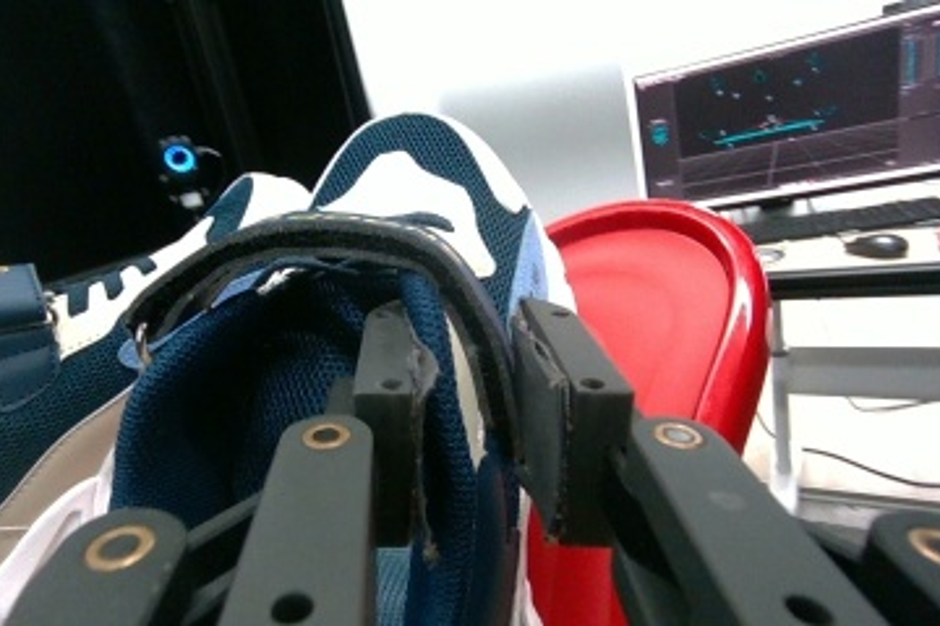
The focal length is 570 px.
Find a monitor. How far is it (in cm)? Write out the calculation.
Location: (792, 121)
Edge pixels: (785, 42), (813, 193)
Size in pixels = √((813 − 785)² + (193 − 42)²) = 154 px
Actual size ≈ 35.2 cm
Depth = focal length × actual size / size in pixels = 570 × 35.2 / 154 = 130.3 cm
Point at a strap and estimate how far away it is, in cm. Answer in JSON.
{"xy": [6, 327], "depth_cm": 16.3}
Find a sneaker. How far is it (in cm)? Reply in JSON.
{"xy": [14, 431], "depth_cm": 16.5}
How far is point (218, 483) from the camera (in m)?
0.131
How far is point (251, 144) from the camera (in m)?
1.383
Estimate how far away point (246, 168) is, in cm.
136.3
